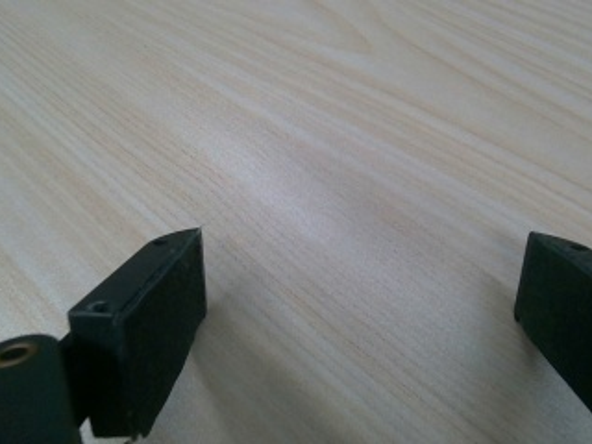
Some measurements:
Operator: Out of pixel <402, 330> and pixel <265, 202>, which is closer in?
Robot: I'd say pixel <402, 330>.
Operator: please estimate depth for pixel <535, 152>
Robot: Depth: 0.123m.
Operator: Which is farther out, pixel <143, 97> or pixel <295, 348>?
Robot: Pixel <143, 97>, by depth.
